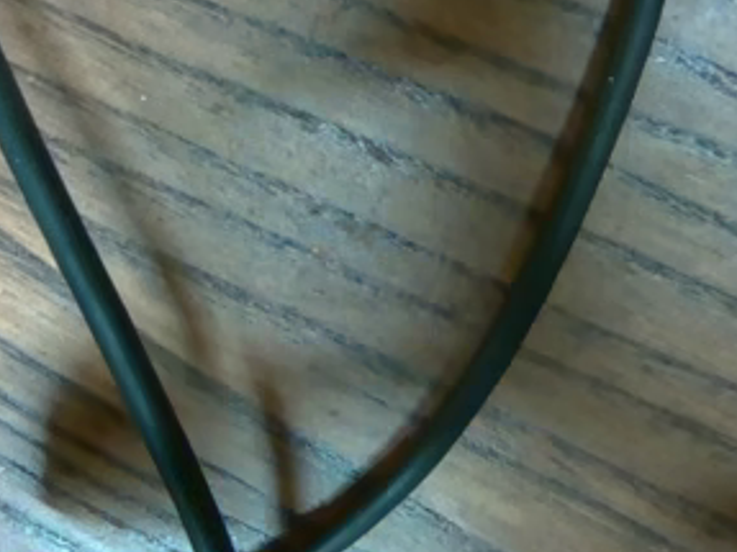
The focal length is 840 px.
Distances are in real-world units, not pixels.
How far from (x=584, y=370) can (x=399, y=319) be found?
0.022 metres

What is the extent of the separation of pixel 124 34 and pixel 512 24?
1.72 inches

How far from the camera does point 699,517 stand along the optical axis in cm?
9.8

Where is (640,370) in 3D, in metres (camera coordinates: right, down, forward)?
(0.031, 0.011, 0.095)

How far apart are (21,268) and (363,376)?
0.145ft

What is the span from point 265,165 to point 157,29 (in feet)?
0.064

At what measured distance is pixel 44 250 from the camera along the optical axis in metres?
0.102

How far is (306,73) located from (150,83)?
0.060ft

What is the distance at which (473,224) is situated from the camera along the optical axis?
0.094 m

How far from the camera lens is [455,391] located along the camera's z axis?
0.098 m

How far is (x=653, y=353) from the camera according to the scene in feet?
0.309

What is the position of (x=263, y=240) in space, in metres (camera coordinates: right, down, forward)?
(-0.012, -0.004, 0.098)

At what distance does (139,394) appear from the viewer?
0.099 m

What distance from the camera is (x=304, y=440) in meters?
0.103

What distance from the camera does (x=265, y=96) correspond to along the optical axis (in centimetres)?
9.4

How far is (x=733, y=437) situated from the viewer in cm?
9.5

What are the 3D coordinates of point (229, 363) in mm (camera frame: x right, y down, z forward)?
(-17, 11, 102)

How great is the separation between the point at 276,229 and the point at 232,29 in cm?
2.3
